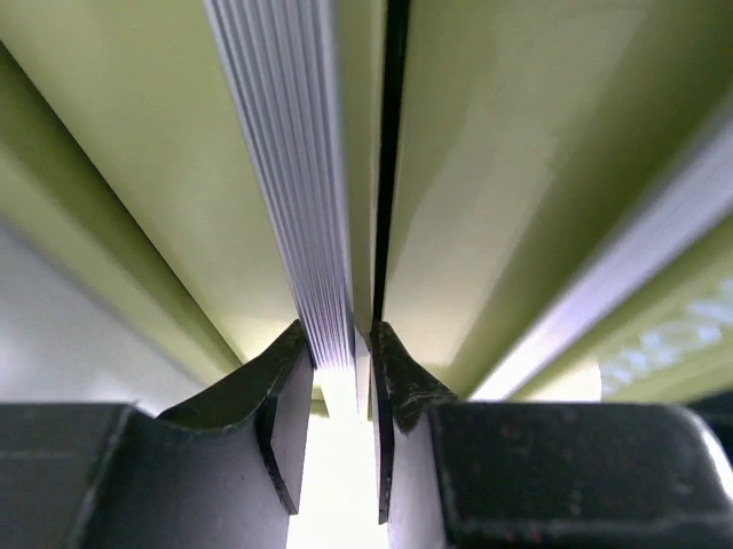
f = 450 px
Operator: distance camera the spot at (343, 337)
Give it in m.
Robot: 0.128
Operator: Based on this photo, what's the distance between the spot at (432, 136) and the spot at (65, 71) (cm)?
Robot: 6.8
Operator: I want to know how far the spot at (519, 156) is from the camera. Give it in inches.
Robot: 3.4
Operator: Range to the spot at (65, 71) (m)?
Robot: 0.081
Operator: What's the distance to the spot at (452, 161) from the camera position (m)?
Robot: 0.090
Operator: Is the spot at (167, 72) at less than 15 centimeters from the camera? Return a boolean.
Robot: True
